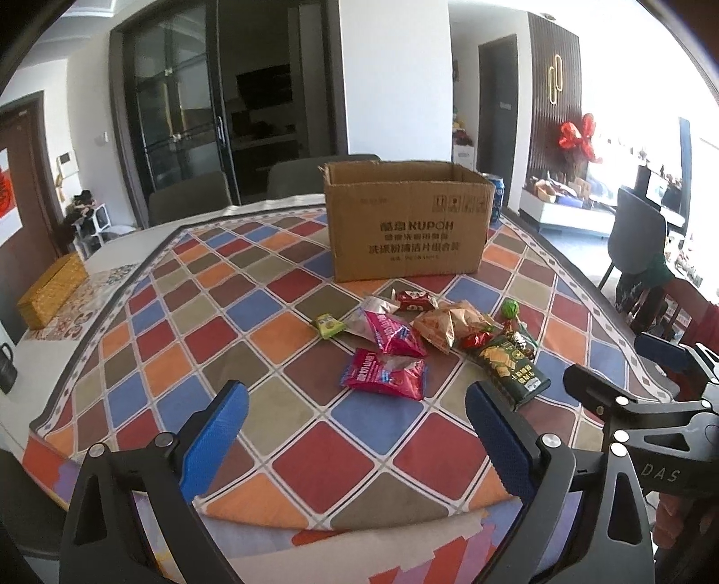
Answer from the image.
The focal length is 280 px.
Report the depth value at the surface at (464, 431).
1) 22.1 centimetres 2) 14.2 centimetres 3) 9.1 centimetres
1
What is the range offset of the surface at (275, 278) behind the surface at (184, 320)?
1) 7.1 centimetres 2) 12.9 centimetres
1
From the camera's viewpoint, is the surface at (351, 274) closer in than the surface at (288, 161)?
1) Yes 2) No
1
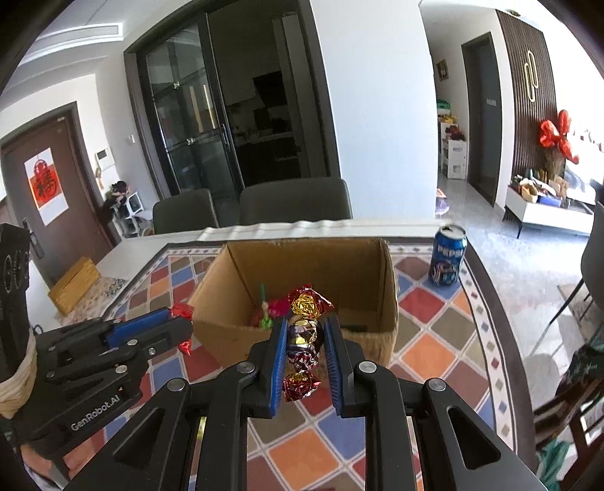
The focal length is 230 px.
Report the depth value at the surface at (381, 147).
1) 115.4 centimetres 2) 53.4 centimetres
1
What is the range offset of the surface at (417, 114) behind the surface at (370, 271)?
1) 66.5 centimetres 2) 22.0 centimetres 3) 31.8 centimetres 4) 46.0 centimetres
1
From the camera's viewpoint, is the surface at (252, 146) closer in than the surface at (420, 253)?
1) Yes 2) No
2
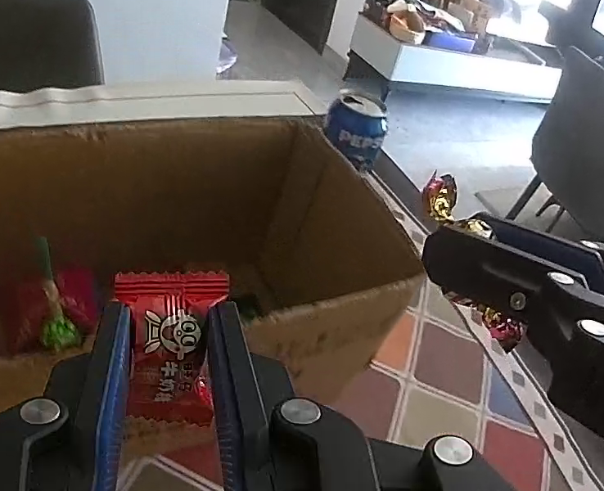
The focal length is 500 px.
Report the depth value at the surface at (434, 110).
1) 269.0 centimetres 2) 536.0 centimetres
1
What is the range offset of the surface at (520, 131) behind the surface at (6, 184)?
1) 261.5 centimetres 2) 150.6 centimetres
1
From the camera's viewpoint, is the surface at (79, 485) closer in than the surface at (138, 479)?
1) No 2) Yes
2
